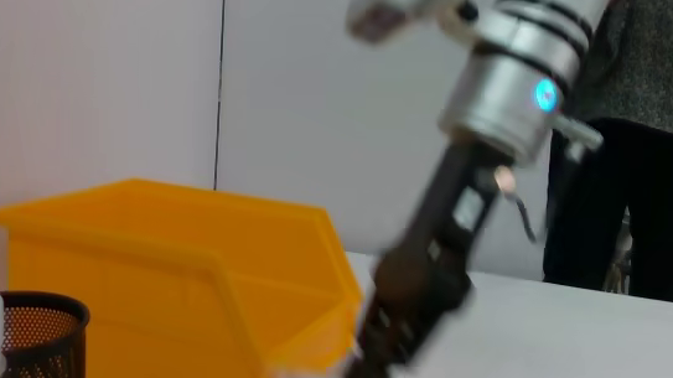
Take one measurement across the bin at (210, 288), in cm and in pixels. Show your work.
Physical size ~ 23.5 cm
Edges: (9, 283), (356, 283)
Apparent size = 356 - 9 = 347 px
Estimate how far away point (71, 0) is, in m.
0.664
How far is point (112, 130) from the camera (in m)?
0.734
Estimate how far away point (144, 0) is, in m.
0.771
